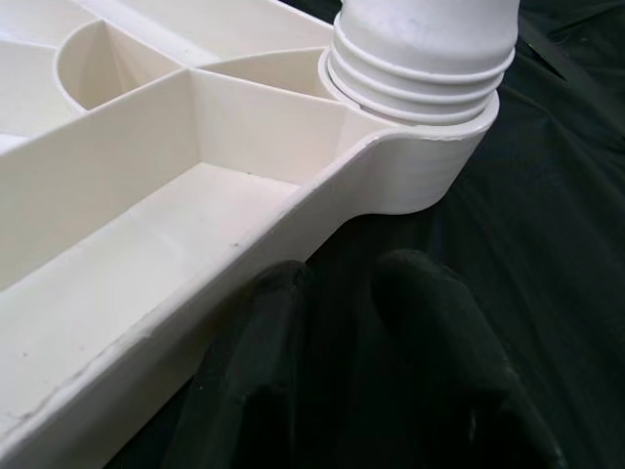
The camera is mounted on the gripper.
Which of the spot at column 79, row 133 and the spot at column 598, row 178 is at the greater distance from the camera?
Answer: Of the two, the spot at column 79, row 133 and the spot at column 598, row 178, the farther is the spot at column 598, row 178.
In this picture, how far from the camera is the spot at column 328, row 178?
Answer: The scene depth at the spot at column 328, row 178 is 0.096 meters.
does the spot at column 330, row 268 sit further than 0.061 meters away from the lens
(yes/no)
Answer: Yes
What is the depth value of the spot at column 28, row 288?
Answer: The spot at column 28, row 288 is at a depth of 0.116 meters.
What's the distance from my viewpoint to the spot at column 437, row 178?
Answer: The distance from the camera to the spot at column 437, row 178 is 0.125 meters.
Tell me how far it is between the spot at column 437, row 178 and the spot at column 330, row 268.
Answer: The distance from the spot at column 437, row 178 to the spot at column 330, row 268 is 0.044 meters.
